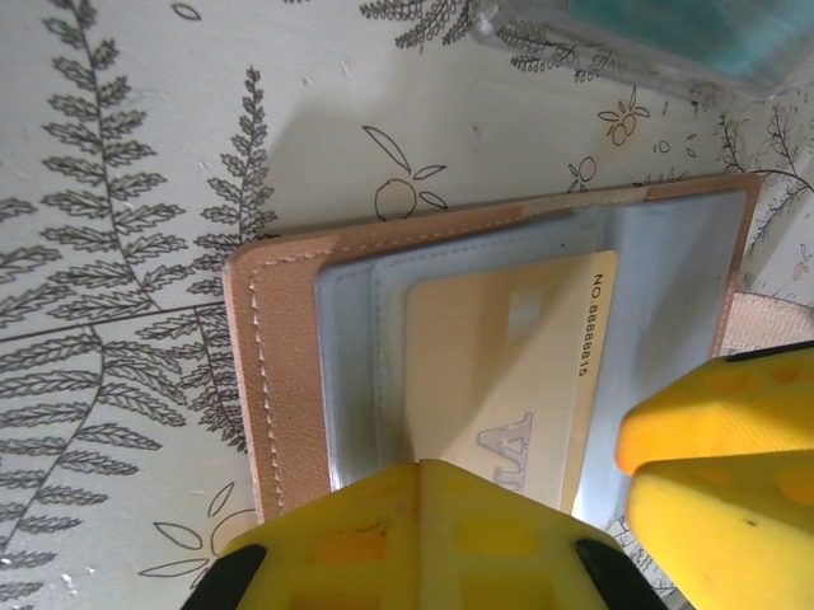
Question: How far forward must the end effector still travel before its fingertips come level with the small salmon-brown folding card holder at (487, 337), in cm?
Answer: 2.1

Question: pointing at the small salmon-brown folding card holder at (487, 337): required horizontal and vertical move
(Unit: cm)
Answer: right: 1.4; up: 2.1

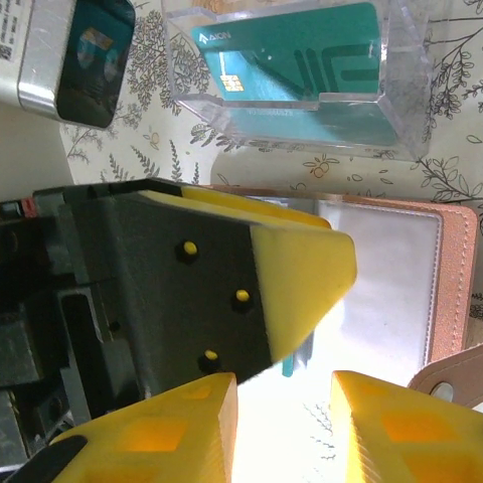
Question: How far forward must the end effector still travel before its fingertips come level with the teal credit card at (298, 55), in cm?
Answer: 9.5

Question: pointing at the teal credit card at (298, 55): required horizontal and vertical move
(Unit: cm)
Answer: right: 0.7; up: 7.3

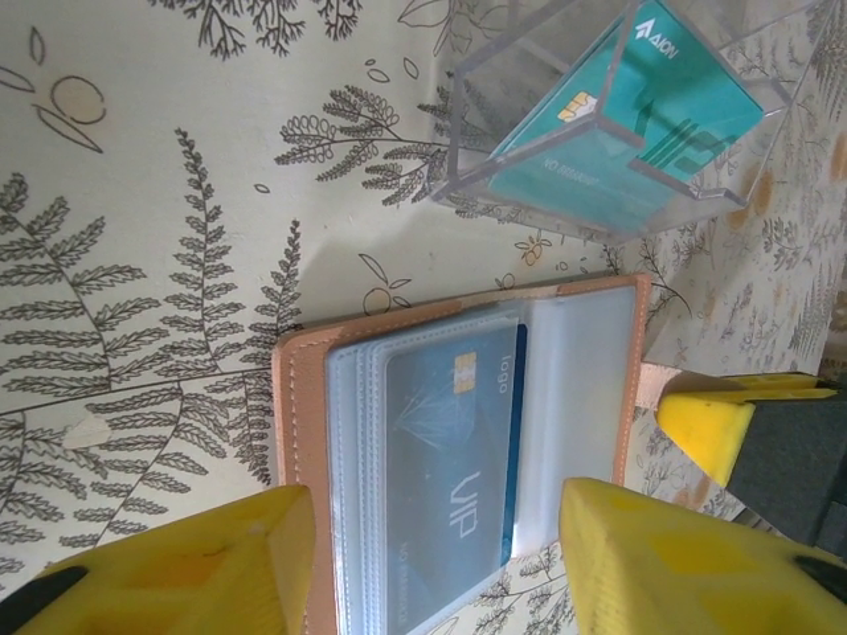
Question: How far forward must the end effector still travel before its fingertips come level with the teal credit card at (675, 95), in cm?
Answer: 8.0

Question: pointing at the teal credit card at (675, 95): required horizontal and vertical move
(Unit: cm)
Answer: right: 6.4; up: 6.6

